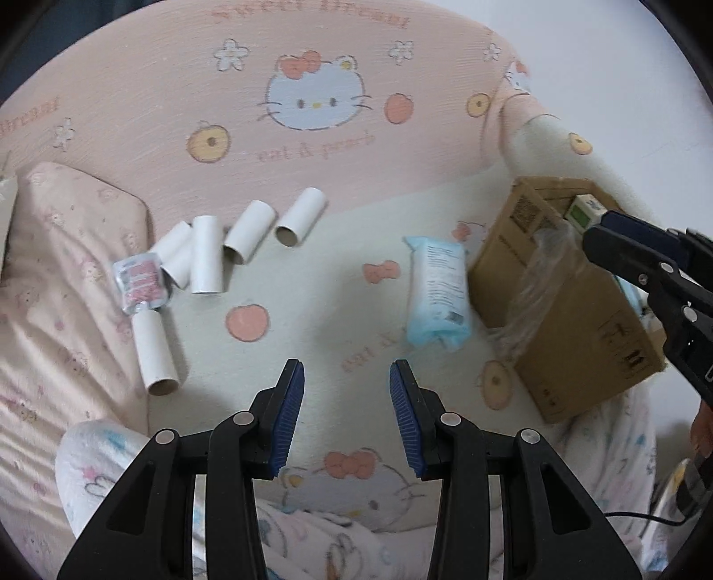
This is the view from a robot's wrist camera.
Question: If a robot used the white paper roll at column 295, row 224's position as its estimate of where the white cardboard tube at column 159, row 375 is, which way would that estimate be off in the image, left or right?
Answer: Right

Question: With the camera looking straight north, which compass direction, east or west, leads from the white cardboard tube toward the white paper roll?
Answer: East

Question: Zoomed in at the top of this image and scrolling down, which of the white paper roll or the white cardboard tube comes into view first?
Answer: The white paper roll

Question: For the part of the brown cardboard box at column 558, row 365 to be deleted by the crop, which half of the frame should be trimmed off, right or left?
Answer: Right

